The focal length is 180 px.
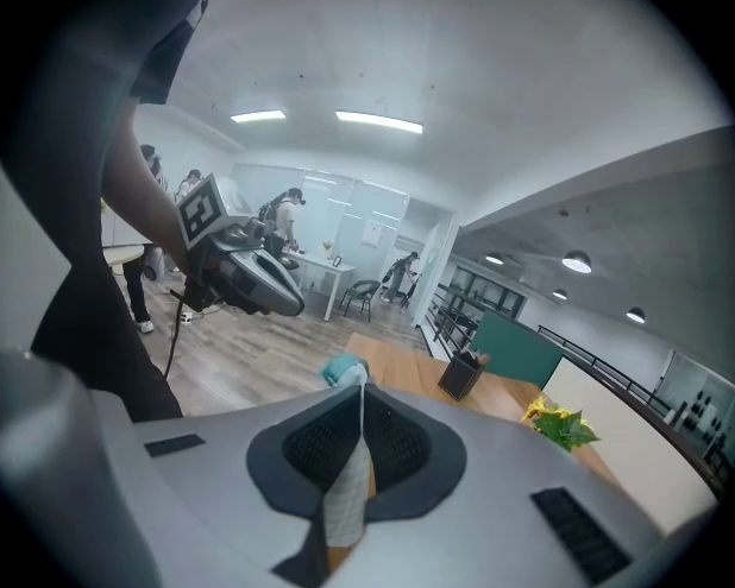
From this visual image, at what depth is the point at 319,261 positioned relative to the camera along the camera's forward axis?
7.542 ft

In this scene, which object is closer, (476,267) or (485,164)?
(485,164)

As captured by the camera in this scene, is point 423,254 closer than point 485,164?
No

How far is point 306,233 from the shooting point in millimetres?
3314

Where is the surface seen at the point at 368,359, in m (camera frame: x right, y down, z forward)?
(0.002, 0.216, 0.571)

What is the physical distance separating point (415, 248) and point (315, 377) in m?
3.535

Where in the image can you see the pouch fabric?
[350,490]

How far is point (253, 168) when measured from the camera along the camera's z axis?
10.095 feet

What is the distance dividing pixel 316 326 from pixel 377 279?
1.582m

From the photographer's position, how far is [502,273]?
4763mm

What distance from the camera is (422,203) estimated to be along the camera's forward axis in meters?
3.135

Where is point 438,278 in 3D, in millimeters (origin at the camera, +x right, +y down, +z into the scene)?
(1321, -290, 3226)

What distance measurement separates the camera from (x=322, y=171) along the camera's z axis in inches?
120.07

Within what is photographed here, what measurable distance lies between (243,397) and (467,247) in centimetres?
566.9

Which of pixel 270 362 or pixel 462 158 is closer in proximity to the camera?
pixel 270 362

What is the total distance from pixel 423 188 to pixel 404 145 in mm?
848

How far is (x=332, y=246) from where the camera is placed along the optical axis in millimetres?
2687

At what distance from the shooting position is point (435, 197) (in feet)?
9.681
